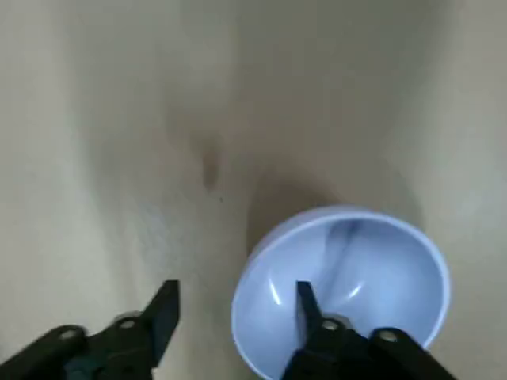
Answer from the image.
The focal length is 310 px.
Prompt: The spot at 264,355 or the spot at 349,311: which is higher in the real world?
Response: spot at 264,355

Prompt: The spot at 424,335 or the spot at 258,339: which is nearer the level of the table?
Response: spot at 258,339

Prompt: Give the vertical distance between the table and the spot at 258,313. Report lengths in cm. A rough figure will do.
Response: 3

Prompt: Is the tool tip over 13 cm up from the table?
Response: no

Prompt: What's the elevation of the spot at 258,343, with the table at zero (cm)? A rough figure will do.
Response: 4

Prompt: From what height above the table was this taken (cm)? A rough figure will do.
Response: 22

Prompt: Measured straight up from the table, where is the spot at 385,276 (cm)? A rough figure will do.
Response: 2

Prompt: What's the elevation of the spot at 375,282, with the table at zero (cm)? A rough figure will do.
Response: 2

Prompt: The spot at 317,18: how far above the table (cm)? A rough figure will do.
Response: 0

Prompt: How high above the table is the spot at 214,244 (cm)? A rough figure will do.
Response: 0

